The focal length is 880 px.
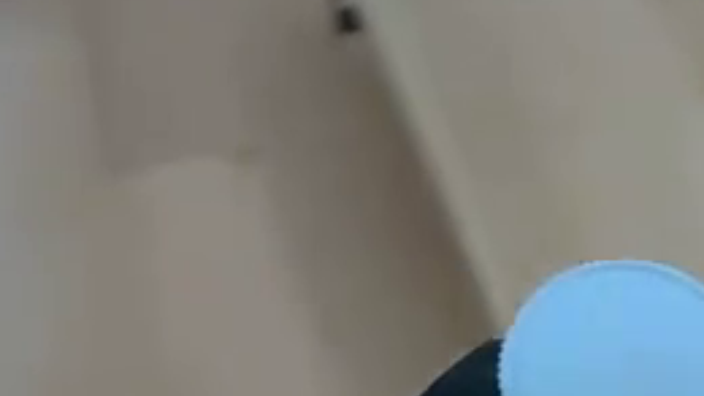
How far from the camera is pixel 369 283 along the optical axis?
292mm

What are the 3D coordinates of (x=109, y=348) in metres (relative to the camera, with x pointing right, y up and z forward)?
(-0.072, -0.046, 0.288)

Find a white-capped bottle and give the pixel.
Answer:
(624, 391)

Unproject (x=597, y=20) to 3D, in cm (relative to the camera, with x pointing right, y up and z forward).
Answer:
(8.2, 6.0, 28.8)

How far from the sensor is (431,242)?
29.9 cm

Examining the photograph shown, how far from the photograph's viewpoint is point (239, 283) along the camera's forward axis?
0.30 meters

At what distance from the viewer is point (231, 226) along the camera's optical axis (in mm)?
308

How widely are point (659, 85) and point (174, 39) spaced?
185mm

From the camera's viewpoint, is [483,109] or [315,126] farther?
[315,126]

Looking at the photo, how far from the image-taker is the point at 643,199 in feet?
0.81

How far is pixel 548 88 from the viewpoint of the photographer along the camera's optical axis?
0.27m

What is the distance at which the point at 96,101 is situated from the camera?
1.121ft

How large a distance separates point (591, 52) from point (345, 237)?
102mm

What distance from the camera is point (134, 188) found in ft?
1.05

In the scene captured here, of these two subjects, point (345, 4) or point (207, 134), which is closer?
point (207, 134)

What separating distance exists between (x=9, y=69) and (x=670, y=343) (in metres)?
0.31

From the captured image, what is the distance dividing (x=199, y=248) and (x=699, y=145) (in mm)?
166
